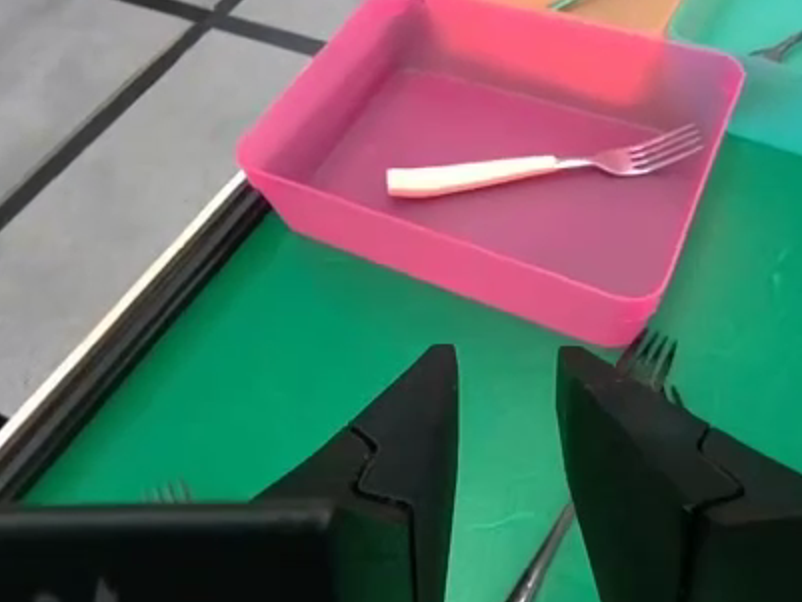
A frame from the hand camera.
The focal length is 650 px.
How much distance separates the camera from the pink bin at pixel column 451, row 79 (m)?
Depth: 0.489 m.
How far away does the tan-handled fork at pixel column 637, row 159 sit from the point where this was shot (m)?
The depth is 0.423 m.
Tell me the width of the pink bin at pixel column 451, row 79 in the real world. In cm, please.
I'd say 26.1 cm.
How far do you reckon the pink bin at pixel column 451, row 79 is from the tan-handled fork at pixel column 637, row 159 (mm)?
Roughly 155 mm.
